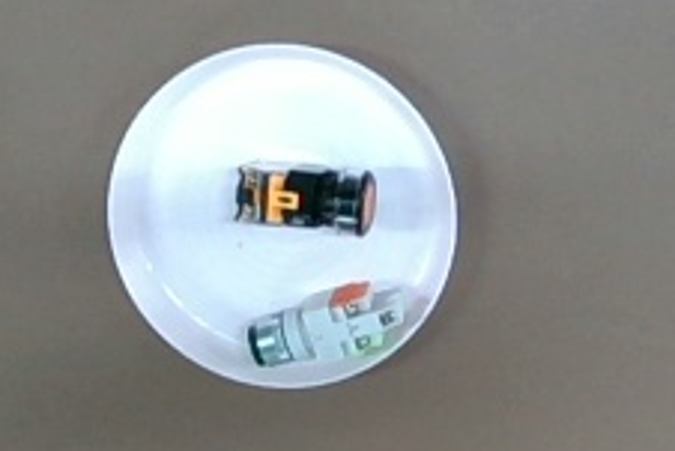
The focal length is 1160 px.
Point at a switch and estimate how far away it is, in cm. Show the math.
Pixel: (306, 201)
Endpoints: (236, 190), (376, 205)
Apparent size = √((376 − 236)² + (205 − 190)²) = 141 px
True size ≈ 7.5 cm
Distance = focal length × true size ÷ apparent size = 1160 × 7.5 ÷ 141 = 61.7 cm
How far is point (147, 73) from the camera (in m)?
0.614
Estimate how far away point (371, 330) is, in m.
0.599
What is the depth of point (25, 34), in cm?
61.3
